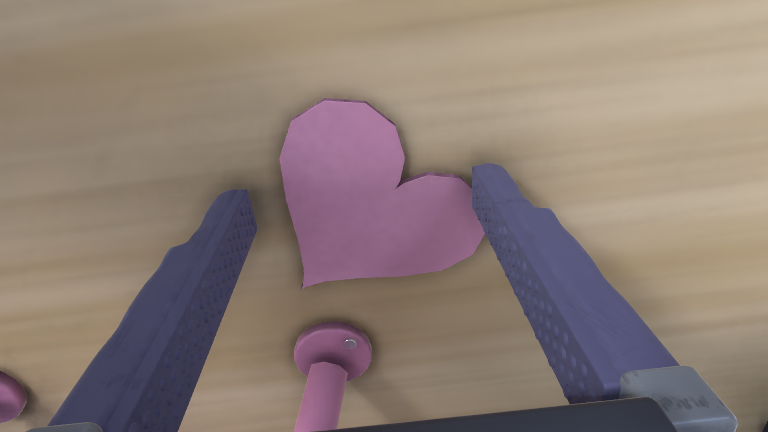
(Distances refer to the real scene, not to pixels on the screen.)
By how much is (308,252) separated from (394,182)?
0.150ft

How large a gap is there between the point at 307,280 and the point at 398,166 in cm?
6.3

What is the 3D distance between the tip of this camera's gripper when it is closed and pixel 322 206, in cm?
1.7

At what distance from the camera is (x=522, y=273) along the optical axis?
0.380ft

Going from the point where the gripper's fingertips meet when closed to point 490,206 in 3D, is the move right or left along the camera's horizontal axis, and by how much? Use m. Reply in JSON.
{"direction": "right", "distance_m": 0.041}

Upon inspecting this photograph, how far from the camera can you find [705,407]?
0.225 feet

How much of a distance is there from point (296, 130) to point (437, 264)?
3.11 inches

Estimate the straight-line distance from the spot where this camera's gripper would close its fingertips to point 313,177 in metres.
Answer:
0.019

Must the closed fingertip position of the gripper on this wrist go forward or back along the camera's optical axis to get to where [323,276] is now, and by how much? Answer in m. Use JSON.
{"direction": "forward", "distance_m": 0.023}

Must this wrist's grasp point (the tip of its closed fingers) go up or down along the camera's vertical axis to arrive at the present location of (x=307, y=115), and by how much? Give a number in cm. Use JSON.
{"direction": "up", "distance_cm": 2.8}

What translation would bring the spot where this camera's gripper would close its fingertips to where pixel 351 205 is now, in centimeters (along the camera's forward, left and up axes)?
(0.7, 0.5, -0.3)

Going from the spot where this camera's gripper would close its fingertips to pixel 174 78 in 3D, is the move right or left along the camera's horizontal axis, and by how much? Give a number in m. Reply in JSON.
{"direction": "left", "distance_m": 0.061}

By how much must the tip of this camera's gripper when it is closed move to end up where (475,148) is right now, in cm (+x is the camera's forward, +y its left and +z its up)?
(0.2, -4.2, 1.8)

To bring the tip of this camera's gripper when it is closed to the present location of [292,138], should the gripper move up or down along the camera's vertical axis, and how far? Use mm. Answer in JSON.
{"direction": "up", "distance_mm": 20}

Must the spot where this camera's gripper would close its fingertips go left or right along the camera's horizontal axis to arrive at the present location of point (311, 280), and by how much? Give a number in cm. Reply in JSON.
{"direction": "left", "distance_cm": 2.2}

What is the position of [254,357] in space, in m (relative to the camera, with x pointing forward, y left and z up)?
(0.217, 0.061, -0.067)

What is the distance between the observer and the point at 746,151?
0.176m

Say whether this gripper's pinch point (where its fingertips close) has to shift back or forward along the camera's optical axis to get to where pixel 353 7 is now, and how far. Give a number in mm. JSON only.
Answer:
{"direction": "back", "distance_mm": 24}

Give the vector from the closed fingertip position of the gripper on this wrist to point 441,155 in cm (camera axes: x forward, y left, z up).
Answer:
(0.2, -2.9, 1.6)

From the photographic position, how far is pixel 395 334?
21.4 cm
